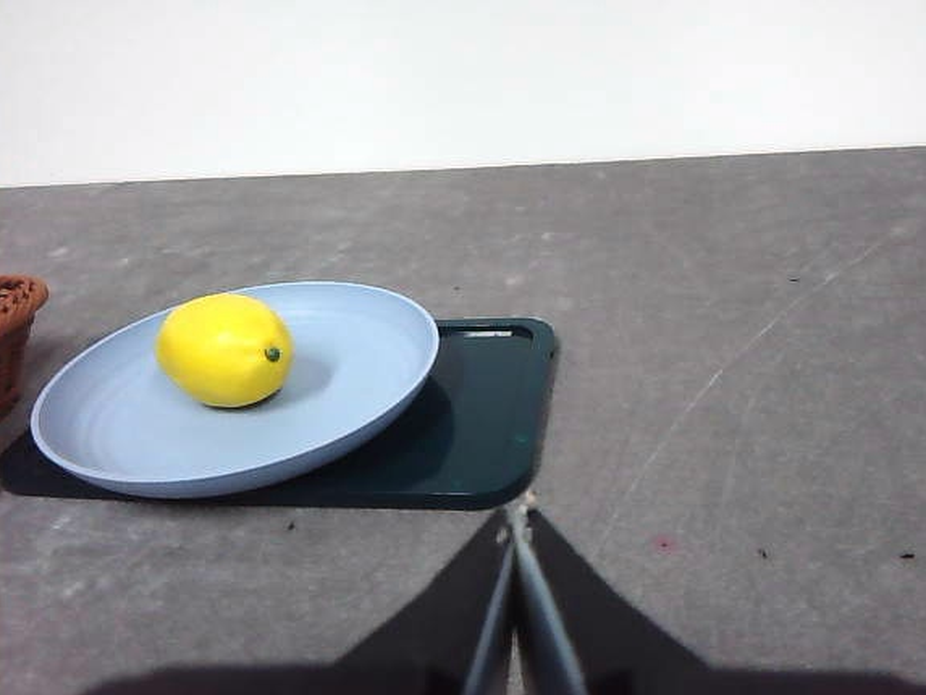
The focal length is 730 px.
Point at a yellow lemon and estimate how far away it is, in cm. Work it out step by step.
Position in the image: (223, 348)
Edge pixels: (155, 349), (291, 349)
Span in pixels = 291 - 155 = 136 px
Actual span ≈ 6.6 cm
Depth = focal length * actual span / span in pixels = 730 * 6.6 / 136 = 35.4 cm
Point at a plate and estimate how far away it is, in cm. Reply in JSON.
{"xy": [112, 421], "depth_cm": 37.1}
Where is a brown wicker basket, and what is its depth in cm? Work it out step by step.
Position in the image: (15, 298)
Edge pixels: (16, 275), (16, 400)
Span in pixels = 400 - 275 = 125 px
Actual span ≈ 7.0 cm
Depth = focal length * actual span / span in pixels = 730 * 7.0 / 125 = 40.9 cm
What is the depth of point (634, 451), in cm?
34.0
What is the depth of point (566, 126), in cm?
71.3
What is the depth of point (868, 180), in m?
0.621
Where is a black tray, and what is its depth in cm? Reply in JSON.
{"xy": [461, 451], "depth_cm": 34.1}
